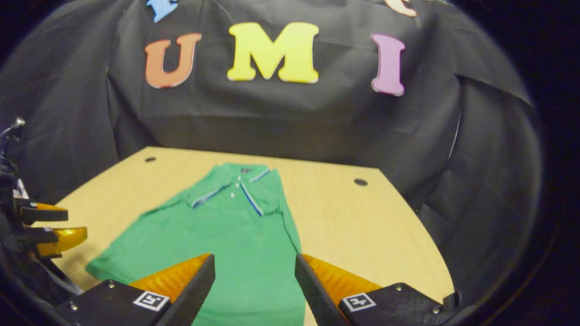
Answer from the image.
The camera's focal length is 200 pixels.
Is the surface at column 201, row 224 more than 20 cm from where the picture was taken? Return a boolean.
true
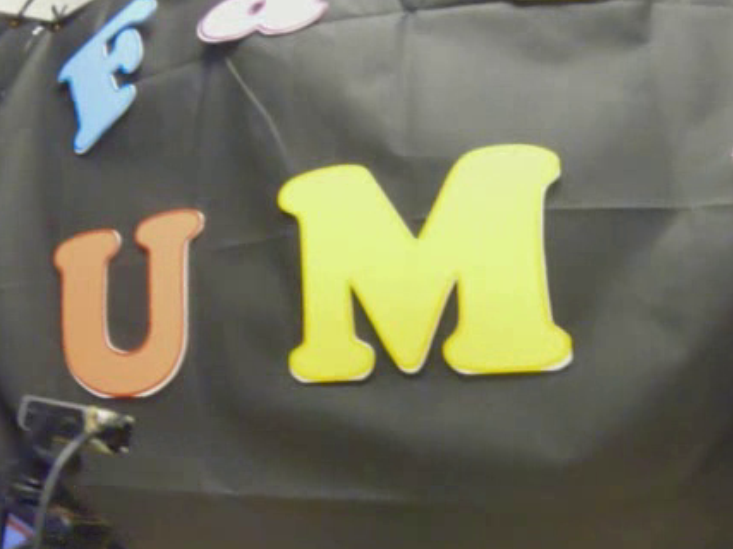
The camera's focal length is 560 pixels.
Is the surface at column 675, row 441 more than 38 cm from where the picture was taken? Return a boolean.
true
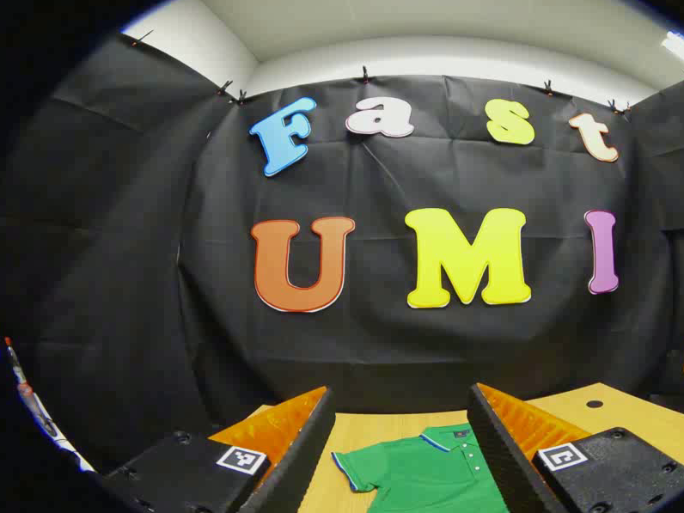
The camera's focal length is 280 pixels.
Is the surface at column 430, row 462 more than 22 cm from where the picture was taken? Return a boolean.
true
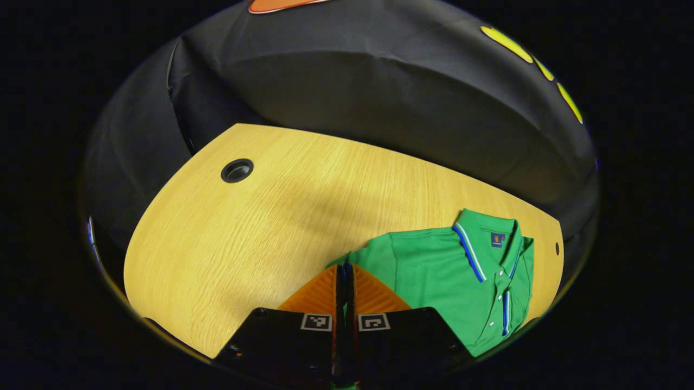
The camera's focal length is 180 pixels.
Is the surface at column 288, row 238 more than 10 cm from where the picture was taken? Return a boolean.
true
